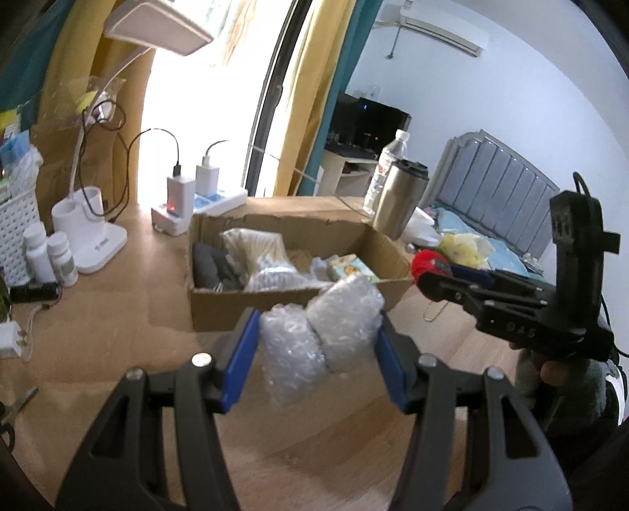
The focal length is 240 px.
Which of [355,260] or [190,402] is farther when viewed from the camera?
[355,260]

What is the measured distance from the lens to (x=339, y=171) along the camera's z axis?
1.31 metres

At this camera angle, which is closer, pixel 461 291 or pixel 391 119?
pixel 461 291

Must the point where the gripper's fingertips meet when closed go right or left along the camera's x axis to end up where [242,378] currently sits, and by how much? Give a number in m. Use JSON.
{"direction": "left", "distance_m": 0.027}

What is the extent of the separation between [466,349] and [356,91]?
7.342ft

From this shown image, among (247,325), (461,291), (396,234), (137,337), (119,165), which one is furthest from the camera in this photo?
(396,234)

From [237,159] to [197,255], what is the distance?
4.367ft

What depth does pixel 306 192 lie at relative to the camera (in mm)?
1283

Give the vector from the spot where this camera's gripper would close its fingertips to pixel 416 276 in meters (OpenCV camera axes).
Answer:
(0.089, -0.016, 0.062)

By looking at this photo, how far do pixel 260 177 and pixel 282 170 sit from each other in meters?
0.36

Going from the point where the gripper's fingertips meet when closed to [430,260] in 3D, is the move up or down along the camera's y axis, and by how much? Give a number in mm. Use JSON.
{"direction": "up", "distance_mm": 29}

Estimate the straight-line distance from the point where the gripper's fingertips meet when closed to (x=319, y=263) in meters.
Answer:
0.22

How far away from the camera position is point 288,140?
96.0 centimetres

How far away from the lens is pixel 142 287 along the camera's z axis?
230mm

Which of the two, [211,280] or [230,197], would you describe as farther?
[230,197]

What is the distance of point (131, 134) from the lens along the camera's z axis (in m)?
0.34

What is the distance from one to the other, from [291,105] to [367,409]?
1.03 metres

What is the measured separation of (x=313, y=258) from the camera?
357 millimetres

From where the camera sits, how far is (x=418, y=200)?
458 mm

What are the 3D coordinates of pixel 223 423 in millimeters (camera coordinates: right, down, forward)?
(-72, 137, 149)

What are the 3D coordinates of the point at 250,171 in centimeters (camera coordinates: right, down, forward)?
(-35.5, -46.9, 128.6)

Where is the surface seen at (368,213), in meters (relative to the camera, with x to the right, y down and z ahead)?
(0.141, -0.102, 0.593)

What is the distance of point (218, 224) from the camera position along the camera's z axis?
0.908ft

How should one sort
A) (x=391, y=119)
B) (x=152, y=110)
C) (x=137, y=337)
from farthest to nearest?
(x=391, y=119)
(x=152, y=110)
(x=137, y=337)

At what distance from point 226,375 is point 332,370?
5.9cm

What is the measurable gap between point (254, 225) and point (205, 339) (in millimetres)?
153

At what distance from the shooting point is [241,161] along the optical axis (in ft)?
4.43
